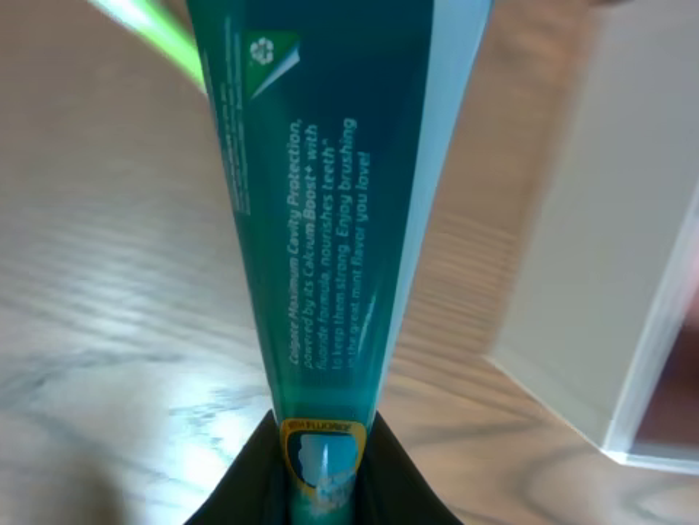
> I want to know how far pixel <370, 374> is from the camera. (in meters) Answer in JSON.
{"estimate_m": 0.064}
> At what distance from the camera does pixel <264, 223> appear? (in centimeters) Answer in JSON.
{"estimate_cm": 5.6}
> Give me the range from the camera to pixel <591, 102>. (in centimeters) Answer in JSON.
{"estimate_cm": 24.0}
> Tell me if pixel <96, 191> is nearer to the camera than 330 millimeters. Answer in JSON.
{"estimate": true}
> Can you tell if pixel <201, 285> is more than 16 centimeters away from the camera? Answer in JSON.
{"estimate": true}
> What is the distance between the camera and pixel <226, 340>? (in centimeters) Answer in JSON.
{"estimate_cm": 23.1}
